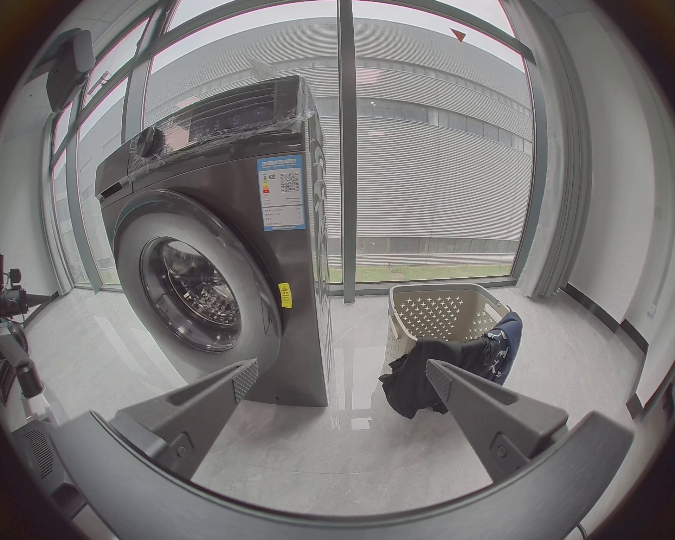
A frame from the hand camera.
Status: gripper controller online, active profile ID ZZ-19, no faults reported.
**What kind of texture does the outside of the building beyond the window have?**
It has fine horizontal lines running along it, like ribbed cladding.

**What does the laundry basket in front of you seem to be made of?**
The laundry basket seems to be made of plastic.

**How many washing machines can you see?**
I can see one washing machine.

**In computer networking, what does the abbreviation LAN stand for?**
Local area network

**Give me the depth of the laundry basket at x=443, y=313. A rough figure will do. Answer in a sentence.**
The laundry basket at x=443, y=313 is at a depth of 632 millimeters.

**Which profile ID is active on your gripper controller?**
The active profile ID is ZZ-19.

